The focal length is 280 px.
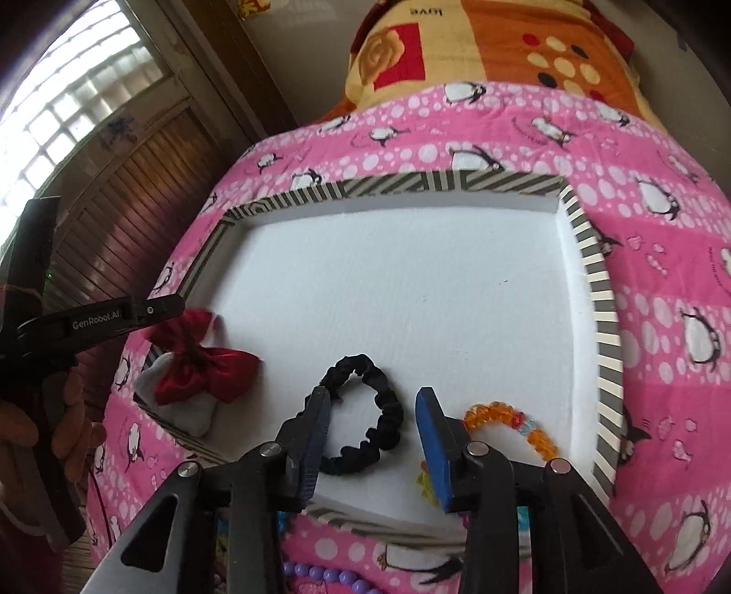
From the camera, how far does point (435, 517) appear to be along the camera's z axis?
0.373 feet

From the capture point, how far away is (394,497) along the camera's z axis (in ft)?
0.411

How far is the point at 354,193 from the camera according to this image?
0.725 feet

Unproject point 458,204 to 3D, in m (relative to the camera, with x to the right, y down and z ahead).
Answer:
(0.072, -0.095, 0.201)

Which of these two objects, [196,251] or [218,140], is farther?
[218,140]

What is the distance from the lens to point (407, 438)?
139 mm

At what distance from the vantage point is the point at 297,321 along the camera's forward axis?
0.660 ft

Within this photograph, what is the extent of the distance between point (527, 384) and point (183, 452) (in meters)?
0.254

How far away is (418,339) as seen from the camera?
16.4 centimetres

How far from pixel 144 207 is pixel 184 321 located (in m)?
0.382

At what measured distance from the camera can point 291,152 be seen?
0.348 metres

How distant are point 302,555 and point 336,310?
0.164 m

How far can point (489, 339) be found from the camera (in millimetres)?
150

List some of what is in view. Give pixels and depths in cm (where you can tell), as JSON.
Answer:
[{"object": "white tray", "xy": [411, 283], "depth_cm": 18.4}, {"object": "bow", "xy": [206, 366], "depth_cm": 17.2}, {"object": "orange bead bracelet", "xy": [512, 423]}, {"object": "black scrunchie", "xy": [366, 411], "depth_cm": 15.4}]

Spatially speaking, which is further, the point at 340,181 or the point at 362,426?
the point at 340,181

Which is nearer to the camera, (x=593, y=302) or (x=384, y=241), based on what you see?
(x=593, y=302)

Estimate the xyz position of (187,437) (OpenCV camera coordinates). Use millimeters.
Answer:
(-130, 81, 161)

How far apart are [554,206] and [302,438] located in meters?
0.223
